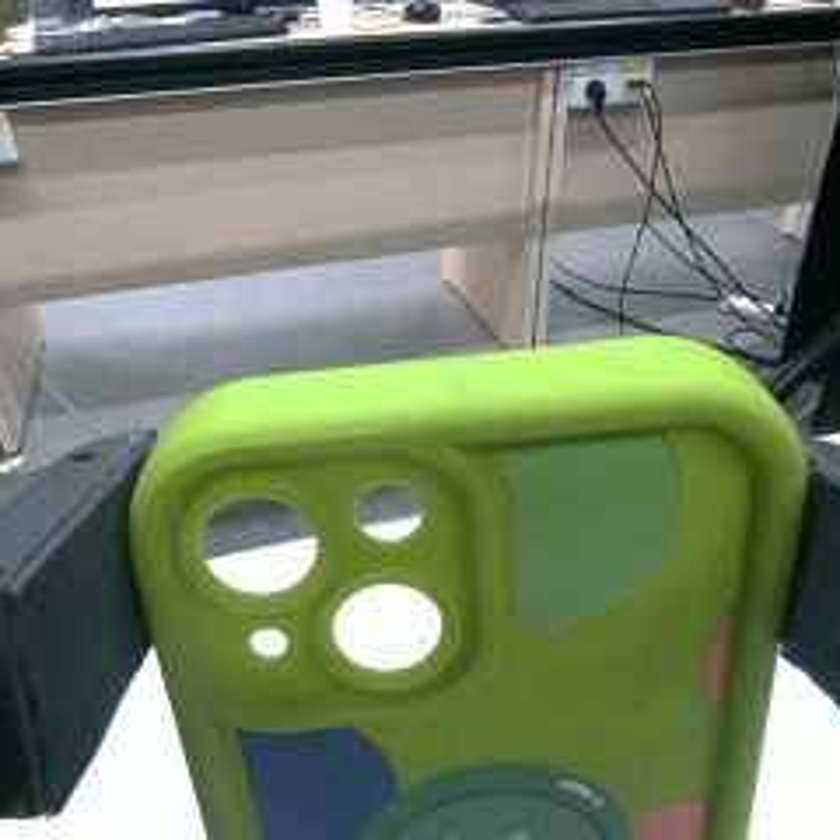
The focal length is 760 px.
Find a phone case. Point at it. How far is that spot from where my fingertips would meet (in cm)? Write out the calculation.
Where the fingertips would meet: pixel (458, 471), depth ≈ 11.4 cm
Phone case: pixel (474, 673), depth ≈ 8.3 cm
Forward = object depth − fingertip depth = 8.3 − 11.4 = -3.1 cm
Right of the fingertips ≈ -0.1 cm
Down from the fingertips ≈ 2.0 cm
Distance = √(forward² + right² + down²) = √((-3.1)² + (-0.1)² + 2.0²) = 3.7 cm
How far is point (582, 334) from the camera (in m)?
1.92
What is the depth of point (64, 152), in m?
1.33
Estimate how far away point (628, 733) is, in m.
0.09
